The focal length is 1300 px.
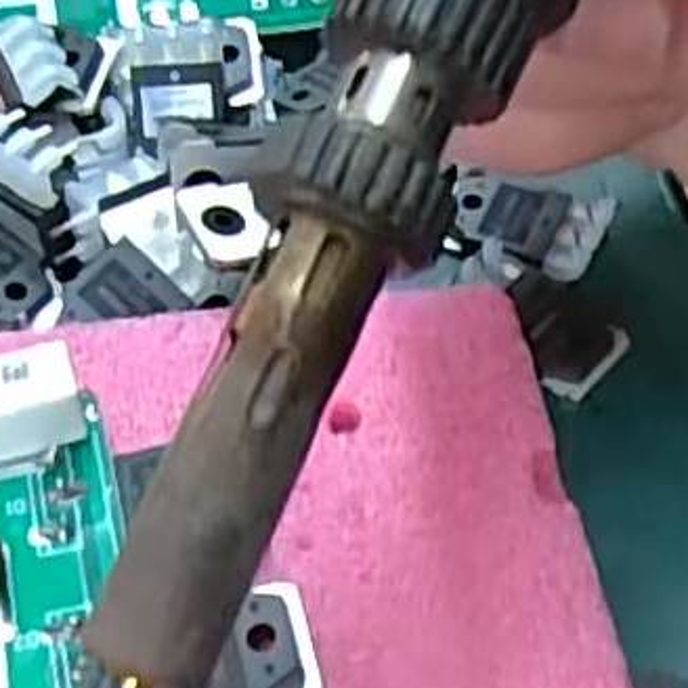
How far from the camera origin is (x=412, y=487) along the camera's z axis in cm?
17.1

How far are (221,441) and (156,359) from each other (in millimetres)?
73

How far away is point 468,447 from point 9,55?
9.7cm

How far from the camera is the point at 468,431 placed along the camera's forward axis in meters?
0.177

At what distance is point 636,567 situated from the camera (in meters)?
0.179

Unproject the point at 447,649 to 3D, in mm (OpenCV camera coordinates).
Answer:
(12, 37, 157)

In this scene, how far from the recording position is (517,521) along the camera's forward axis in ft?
0.552

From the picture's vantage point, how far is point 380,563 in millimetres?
164

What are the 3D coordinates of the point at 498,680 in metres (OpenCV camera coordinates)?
(0.018, 0.040, 0.154)

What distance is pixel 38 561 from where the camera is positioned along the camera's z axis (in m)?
0.154

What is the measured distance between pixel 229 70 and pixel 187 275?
46mm

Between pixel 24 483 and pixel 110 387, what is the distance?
0.078ft

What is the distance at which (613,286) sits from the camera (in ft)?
0.684

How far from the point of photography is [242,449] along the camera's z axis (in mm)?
114

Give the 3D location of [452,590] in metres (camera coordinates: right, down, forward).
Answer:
(0.013, 0.030, 0.162)

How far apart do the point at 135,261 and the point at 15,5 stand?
71 mm

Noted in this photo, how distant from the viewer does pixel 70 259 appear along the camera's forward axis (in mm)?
201
